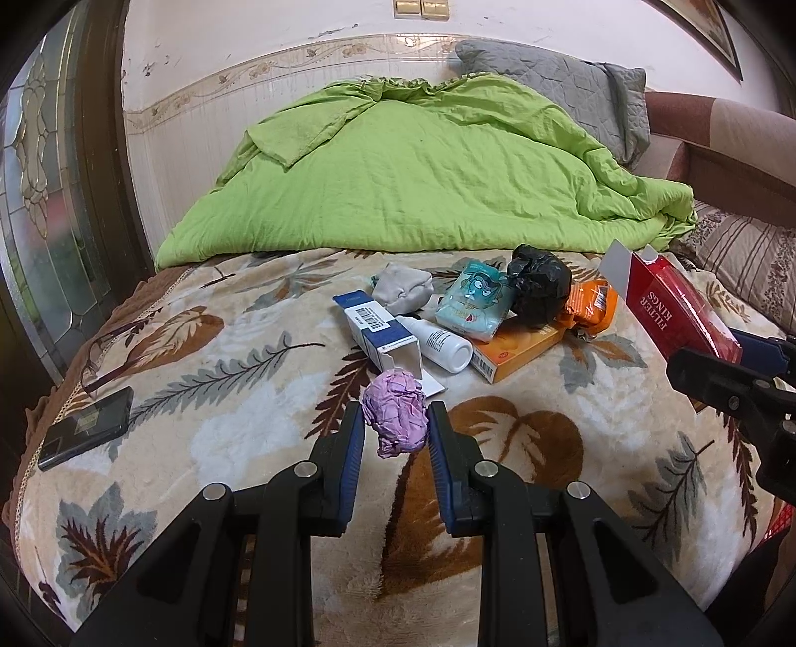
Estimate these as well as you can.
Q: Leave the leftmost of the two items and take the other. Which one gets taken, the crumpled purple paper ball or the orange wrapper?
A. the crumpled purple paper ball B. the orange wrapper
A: B. the orange wrapper
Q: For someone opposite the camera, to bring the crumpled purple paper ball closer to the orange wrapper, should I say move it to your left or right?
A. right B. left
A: B. left
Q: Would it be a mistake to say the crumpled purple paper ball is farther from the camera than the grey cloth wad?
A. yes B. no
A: A. yes
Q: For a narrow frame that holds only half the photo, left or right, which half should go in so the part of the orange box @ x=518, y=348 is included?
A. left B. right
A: B. right
